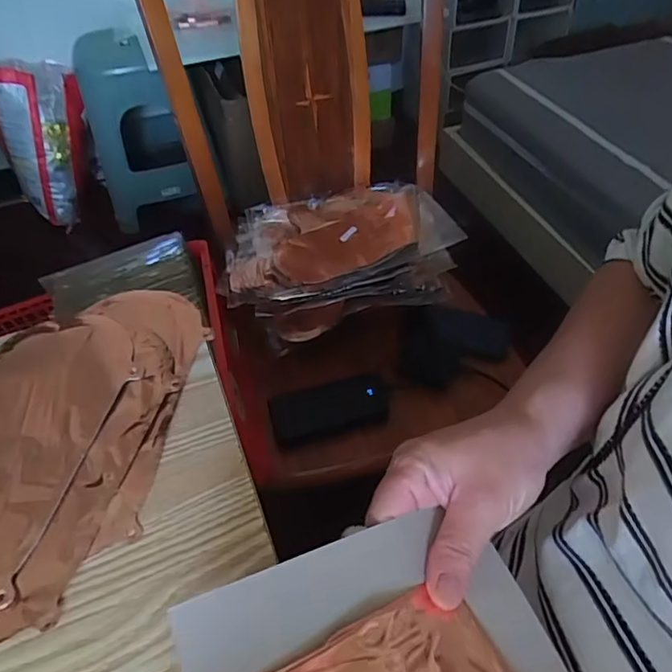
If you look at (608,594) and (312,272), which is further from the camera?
(312,272)

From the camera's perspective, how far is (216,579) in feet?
0.983

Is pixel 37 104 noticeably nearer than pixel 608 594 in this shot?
No

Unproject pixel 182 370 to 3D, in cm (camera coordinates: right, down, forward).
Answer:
(-11.3, 2.5, 40.0)

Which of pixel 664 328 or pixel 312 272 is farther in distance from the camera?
pixel 312 272

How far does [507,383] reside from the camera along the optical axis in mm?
780

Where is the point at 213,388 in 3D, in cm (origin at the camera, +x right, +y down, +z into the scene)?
(-8.7, 3.7, 38.4)

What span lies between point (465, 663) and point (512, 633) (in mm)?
29

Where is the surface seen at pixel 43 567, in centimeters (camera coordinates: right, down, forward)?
(-16.5, 13.0, 31.0)

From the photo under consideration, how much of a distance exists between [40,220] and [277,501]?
166.3 centimetres

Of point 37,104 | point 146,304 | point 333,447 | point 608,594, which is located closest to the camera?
point 608,594

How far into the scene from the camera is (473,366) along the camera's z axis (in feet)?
2.660

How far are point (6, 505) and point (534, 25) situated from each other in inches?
104.61

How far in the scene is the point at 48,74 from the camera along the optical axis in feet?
5.642

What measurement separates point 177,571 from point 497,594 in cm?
17.1

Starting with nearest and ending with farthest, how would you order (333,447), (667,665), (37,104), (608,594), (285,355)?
(667,665) < (608,594) < (333,447) < (285,355) < (37,104)

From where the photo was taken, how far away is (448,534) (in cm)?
27.1

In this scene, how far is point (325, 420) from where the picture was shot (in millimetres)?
734

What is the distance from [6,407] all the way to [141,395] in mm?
96

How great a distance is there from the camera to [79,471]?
1.137ft

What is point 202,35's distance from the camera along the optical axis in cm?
170.8

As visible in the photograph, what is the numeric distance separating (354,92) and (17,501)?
0.837 metres

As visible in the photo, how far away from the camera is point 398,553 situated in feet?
0.876
